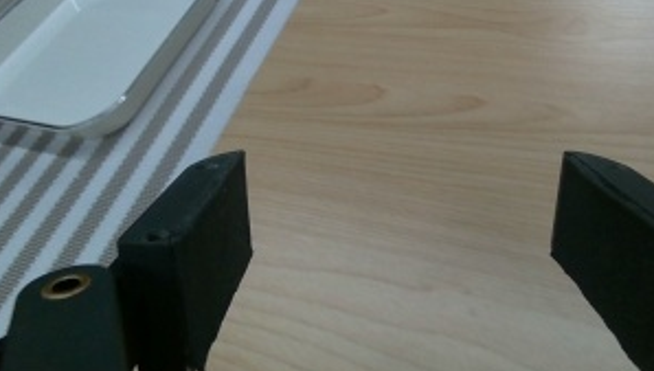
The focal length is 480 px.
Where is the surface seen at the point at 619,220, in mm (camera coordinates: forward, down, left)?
(77, 6, -49)

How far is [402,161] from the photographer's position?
212 mm

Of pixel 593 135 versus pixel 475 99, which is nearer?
pixel 593 135

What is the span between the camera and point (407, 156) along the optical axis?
0.698ft

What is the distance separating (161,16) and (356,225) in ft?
0.72

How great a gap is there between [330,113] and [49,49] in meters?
0.23

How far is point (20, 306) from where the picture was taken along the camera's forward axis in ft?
0.22

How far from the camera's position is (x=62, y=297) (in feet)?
0.22

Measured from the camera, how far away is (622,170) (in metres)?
0.09

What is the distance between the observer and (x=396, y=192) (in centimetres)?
20.5

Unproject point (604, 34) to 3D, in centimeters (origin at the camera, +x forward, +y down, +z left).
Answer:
(22.1, -7.5, -13.8)

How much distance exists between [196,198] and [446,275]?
124 mm

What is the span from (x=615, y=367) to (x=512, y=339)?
0.105 feet

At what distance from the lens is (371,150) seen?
22.0 centimetres

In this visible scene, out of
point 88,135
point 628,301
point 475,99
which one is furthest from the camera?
point 88,135

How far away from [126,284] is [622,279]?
0.256ft

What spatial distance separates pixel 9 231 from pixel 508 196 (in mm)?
243

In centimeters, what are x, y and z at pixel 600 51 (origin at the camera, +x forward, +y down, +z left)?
(21.7, -6.5, -13.2)

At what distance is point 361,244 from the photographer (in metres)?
0.20

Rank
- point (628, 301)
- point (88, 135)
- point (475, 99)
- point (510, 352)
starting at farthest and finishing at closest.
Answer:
point (88, 135) → point (475, 99) → point (510, 352) → point (628, 301)

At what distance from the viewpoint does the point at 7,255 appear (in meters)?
0.24

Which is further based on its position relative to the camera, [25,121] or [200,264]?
[25,121]

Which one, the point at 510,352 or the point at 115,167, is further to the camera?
the point at 115,167
